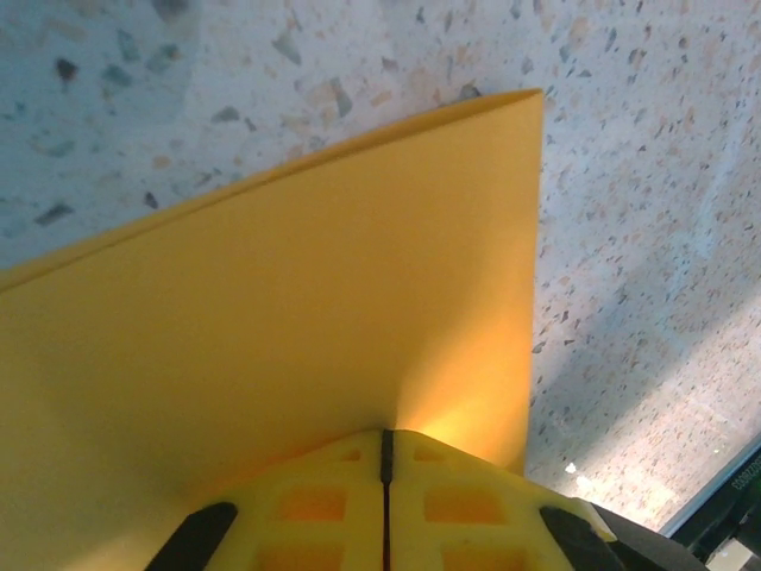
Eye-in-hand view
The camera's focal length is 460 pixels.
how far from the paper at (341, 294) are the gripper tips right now Distance is 4 centimetres.
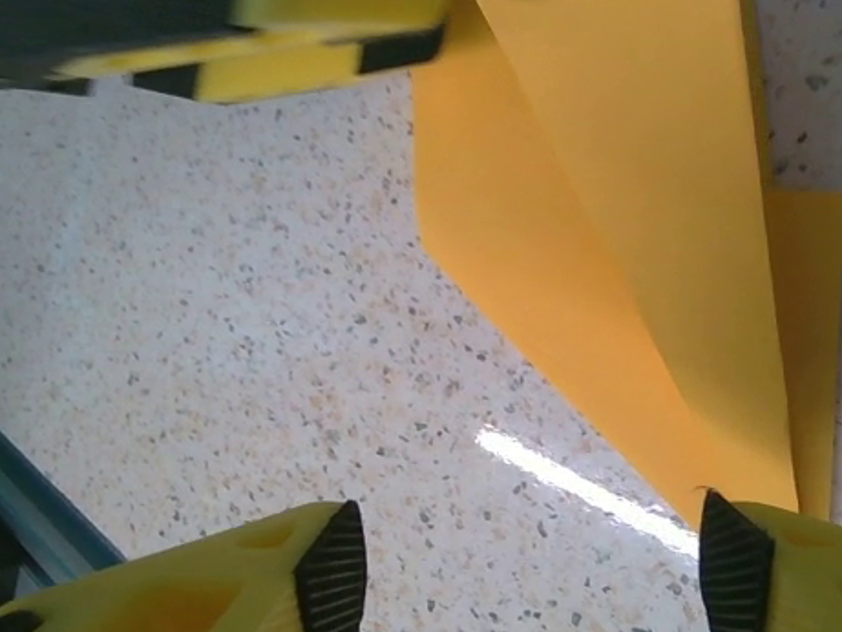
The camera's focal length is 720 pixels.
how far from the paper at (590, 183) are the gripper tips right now Distance is 8 centimetres.
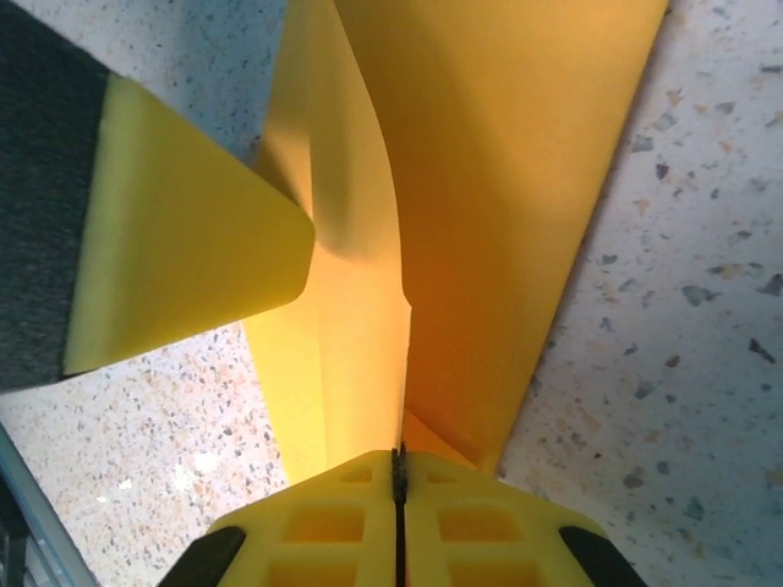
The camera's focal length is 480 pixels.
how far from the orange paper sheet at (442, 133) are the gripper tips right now Distance is 7 centimetres.
